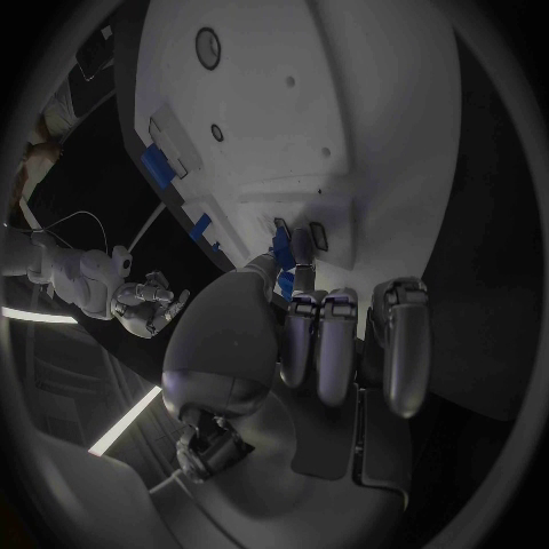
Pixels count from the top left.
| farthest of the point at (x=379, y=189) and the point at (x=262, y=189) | the point at (x=262, y=189) |
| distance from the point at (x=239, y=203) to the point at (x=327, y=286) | 4.6 inches |
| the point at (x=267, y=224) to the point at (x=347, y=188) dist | 3.1 inches |
